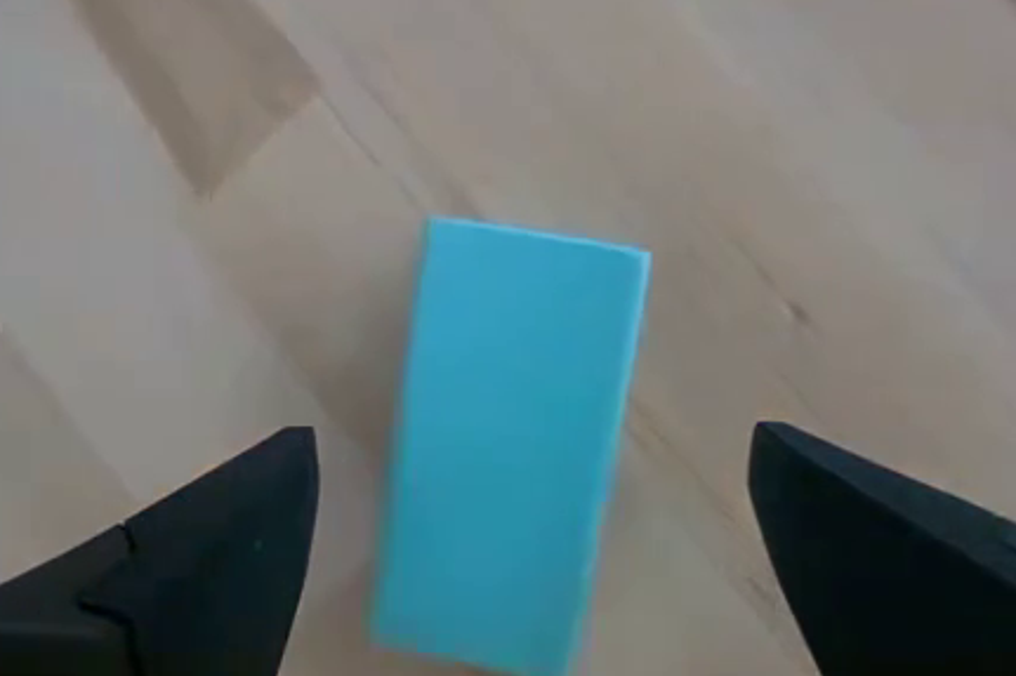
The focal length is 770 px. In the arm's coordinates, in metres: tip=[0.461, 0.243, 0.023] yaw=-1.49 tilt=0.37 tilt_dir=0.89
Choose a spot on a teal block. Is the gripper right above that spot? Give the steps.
Teal block: at (508, 441)
Going straight down, the gripper lands at: (542, 453)
Gap right in the picture ≈ -0.004 m
Gap up in the picture ≈ 0.004 m
Picture right, in the arm's axes = (cos(yaw), sin(yaw)) = (cos(-1.49), sin(-1.49)) = (0.081, -0.997)
Picture up, in the arm's axes = (-sin(yaw), cos(yaw)) = (0.997, 0.081)
Move = gap right · picture right + gap up · picture up = -0.004 · (0.081, -0.997) + 0.004 · (0.997, 0.081) = (0.004, 0.004) m
Target = tip + move = (0.461, 0.243) + (0.004, 0.004) = (0.465, 0.247) m
Distance to move = √(0.004² + 0.004²) = 0.006 m
Lined up (within 0.02 m)? 0.006 < 0.02, so yes
